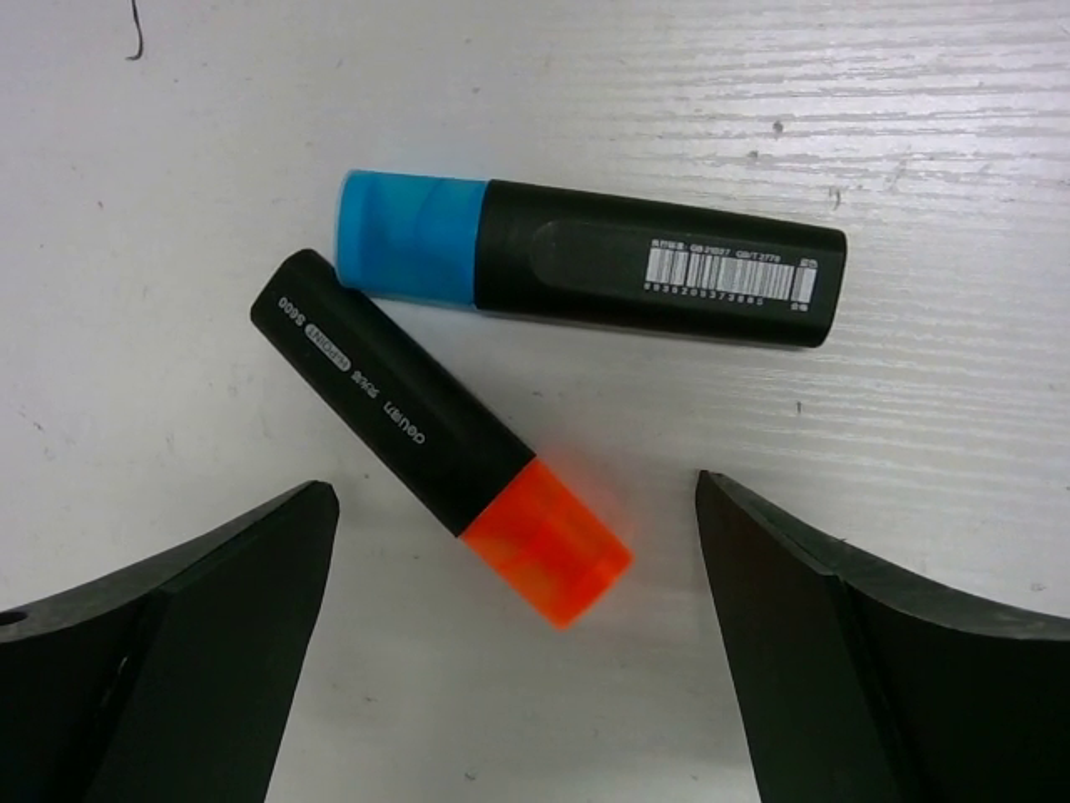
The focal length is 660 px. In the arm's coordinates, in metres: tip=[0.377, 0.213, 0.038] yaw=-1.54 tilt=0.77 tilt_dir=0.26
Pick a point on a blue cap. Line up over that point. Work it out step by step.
Blue cap: at (407, 226)
Going straight down, the gripper lands at: (515, 491)
Gap right in the picture ≈ -0.019 m
Gap up in the picture ≈ 0.059 m
Picture right, in the arm's axes = (cos(yaw), sin(yaw)) = (cos(-1.54), sin(-1.54)) = (0.031, -1.000)
Picture up, in the arm's axes = (-sin(yaw), cos(yaw)) = (1.000, 0.031)
Move = gap right · picture right + gap up · picture up = -0.019 · (0.031, -1.000) + 0.059 · (1.000, 0.031) = (0.058, 0.021) m
Goal = tip + move = (0.377, 0.213) + (0.058, 0.021) = (0.435, 0.234) m
Distance to move = √(0.058² + 0.021²) = 0.062 m
Already lined up (within 0.02 m)? 0.062 ≥ 0.02, so no
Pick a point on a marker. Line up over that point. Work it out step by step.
Marker: at (458, 459)
Going straight down, the gripper lands at: (515, 491)
Gap right in the picture ≈ -0.011 m
Gap up in the picture ≈ 0.008 m
Picture right, in the arm's axes = (cos(yaw), sin(yaw)) = (cos(-1.54), sin(-1.54)) = (0.031, -1.000)
Picture up, in the arm's axes = (-sin(yaw), cos(yaw)) = (1.000, 0.031)
Move = gap right · picture right + gap up · picture up = -0.011 · (0.031, -1.000) + 0.008 · (1.000, 0.031) = (0.008, 0.011) m
Goal = tip + move = (0.377, 0.213) + (0.008, 0.011) = (0.385, 0.224) m
Distance to move = √(0.008² + 0.011²) = 0.014 m
Already lined up (within 0.02 m)? 0.014 < 0.02, so yes
